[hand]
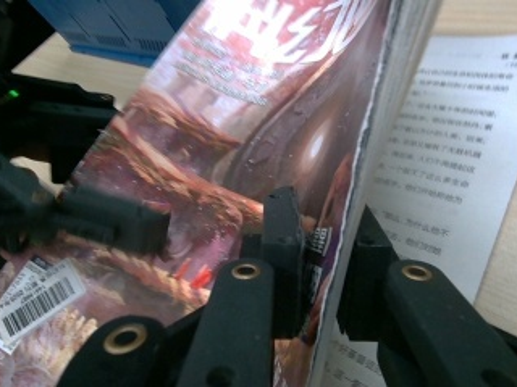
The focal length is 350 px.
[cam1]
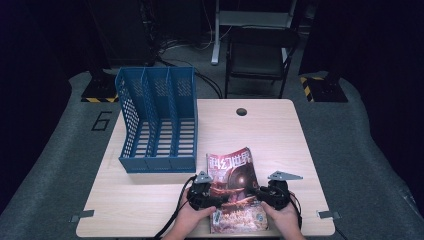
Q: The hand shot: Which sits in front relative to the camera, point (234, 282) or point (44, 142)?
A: Point (234, 282)
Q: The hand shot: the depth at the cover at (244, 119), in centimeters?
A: 17.2 cm
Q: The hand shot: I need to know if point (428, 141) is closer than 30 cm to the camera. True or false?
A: True
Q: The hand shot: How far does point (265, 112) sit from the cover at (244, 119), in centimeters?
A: 1.1 cm
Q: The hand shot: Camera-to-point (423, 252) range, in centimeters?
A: 12.9 cm
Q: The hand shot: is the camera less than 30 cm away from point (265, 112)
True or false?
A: True
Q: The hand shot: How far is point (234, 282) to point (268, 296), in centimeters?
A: 0.8 cm
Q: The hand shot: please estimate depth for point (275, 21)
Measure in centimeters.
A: 17.6 cm
